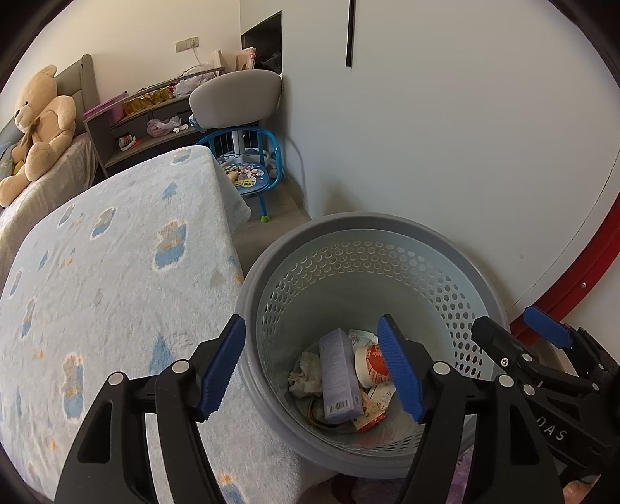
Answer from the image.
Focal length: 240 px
[request] Along the viewing direction, how far away is the surface at (327, 408) (inches)? Answer in a sentence.
[reply] The camera is separated from the surface at (327, 408) by 11.0 inches.
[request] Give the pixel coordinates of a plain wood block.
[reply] I don't see a plain wood block.
[request] How far does the camera sit from the blanket-covered bed at (116, 279) (inches)? Answer in a sentence.
[reply] The depth of the blanket-covered bed at (116, 279) is 9.1 inches.
[request] Depth reading at the surface at (332, 436) (inches)? Answer in a sentence.
[reply] The z-distance from the camera to the surface at (332, 436) is 12.0 inches.
